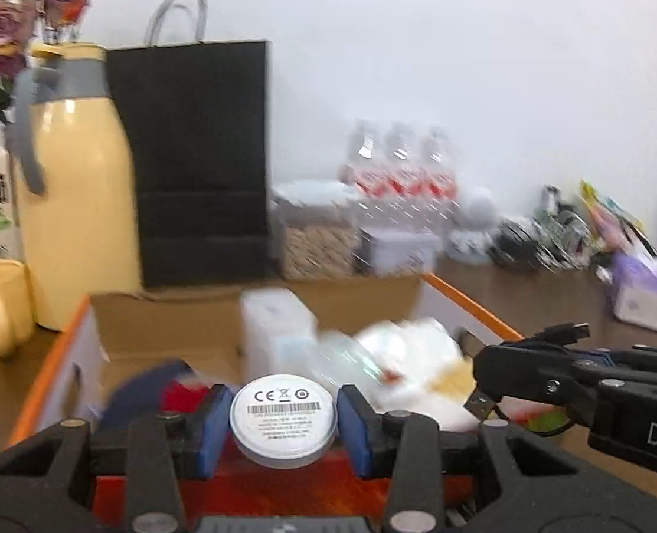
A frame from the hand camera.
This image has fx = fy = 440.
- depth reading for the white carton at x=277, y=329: 11.7 inches.
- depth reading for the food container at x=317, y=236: 23.6 inches.
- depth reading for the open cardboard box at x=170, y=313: 15.0 inches.
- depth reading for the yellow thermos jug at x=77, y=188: 15.6 inches.
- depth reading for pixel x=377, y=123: 27.9 inches.
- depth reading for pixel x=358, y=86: 26.8 inches.
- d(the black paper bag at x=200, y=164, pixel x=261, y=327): 13.2 inches.
